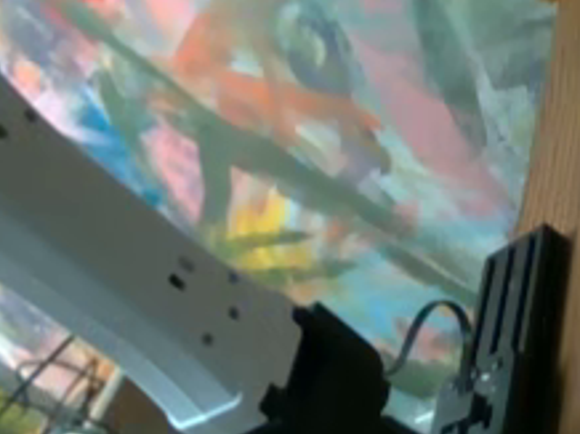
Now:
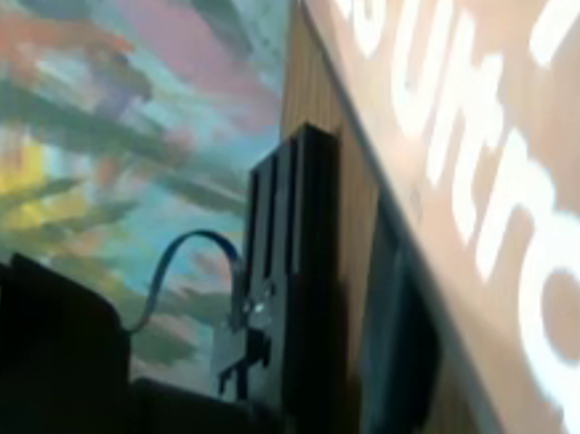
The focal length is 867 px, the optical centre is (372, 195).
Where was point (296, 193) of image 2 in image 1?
[529, 283]
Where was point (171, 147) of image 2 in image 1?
[397, 219]
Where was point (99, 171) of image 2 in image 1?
[329, 230]
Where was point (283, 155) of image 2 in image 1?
[520, 249]
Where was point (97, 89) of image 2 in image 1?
[342, 157]
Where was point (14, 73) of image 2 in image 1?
[276, 133]
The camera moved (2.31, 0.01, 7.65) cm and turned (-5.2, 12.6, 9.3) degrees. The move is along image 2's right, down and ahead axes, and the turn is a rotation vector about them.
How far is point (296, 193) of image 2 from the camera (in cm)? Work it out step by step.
Match in image 1: (529, 283)
Lens distortion: small
Corrected for the turn = (529, 283) rotated by (5.2, -12.6, -9.3) degrees = (343, 193)
Shift in x = 343 − 296 = 47 px
Pixels from centre = 343 − 372 = -29 px
Depth = (focal length × move right − pixels from centre × move ahead) / shift = (867 × 2.31 − (-29) × 7.65) / 47 = (2002.77 − (-221.85)) / 47 = 2224.62 / 47 = 47.3 cm
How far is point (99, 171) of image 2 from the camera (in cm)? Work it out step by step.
Match in image 1: (329, 230)
Lens distortion: small
Corrected for the turn = (329, 230) rotated by (5.2, -12.6, -9.3) degrees = (133, 174)
Shift in x = 133 − 99 = 34 px
Pixels from centre = 133 − 372 = -239 px
Depth = (focal length × move right − pixels from centre × move ahead) / shift = (867 × 2.31 − (-239) × 7.65) / 34 = (2002.77 − (-1828.35)) / 34 = 3831.12 / 34 = 112.7 cm
